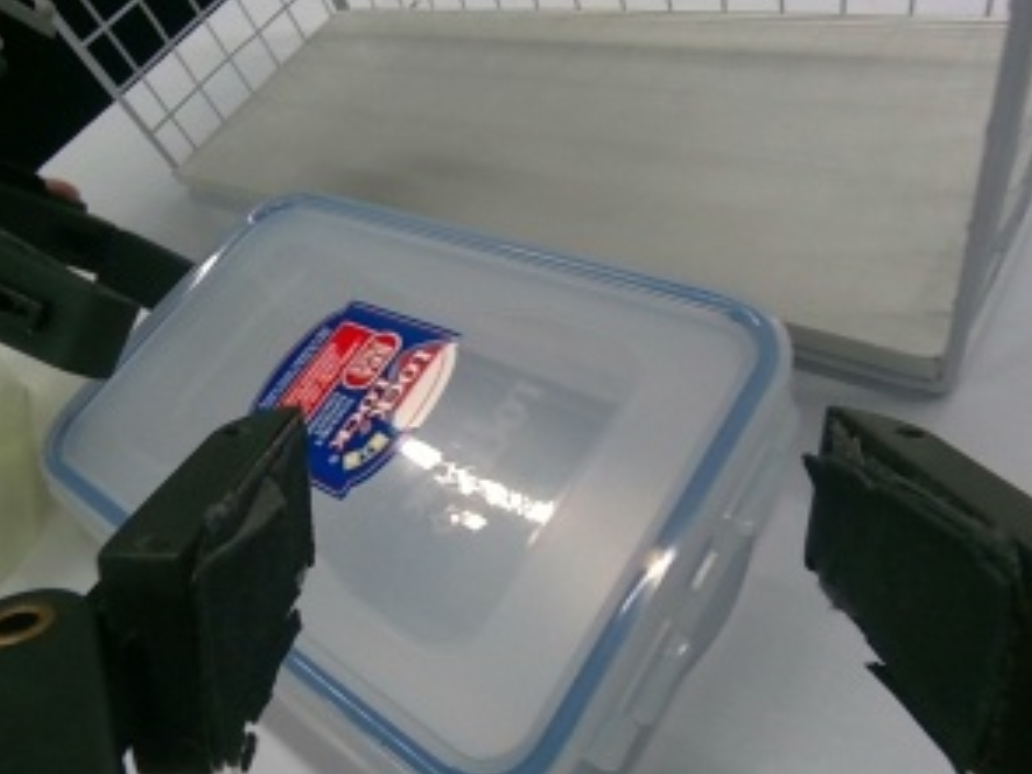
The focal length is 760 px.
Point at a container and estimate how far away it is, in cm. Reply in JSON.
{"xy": [540, 397], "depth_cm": 17.3}
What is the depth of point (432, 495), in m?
0.17
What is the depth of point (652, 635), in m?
0.14
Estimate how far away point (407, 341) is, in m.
0.20
